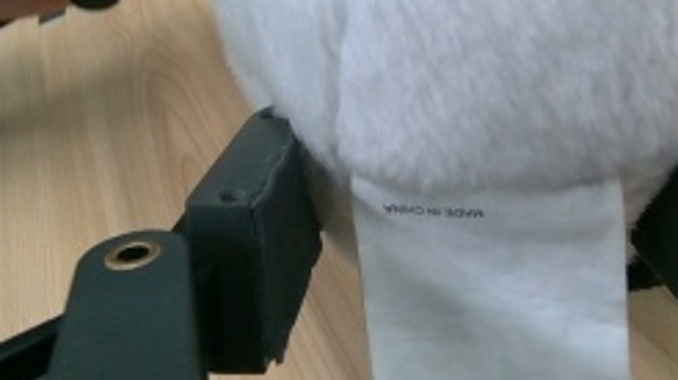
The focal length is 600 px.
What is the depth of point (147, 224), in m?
0.28
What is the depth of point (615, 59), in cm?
6.9
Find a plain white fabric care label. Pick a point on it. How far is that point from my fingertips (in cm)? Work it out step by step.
Where the fingertips would meet: at (475, 150), depth: about 11.2 cm
Plain white fabric care label: at (491, 265), depth: about 7.9 cm
Ahead = object depth - fingertip depth = 7.9 - 11.2 = -3.3 cm
Right of the fingertips: about 0.0 cm
Down from the fingertips: about 1.3 cm
Straight-line distance = sqrt(ahead^2 + right^2 + down^2) = sqrt((-3.3)^2 + 0.0^2 + 1.3^2) = 3.5 cm
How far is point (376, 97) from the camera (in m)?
0.07
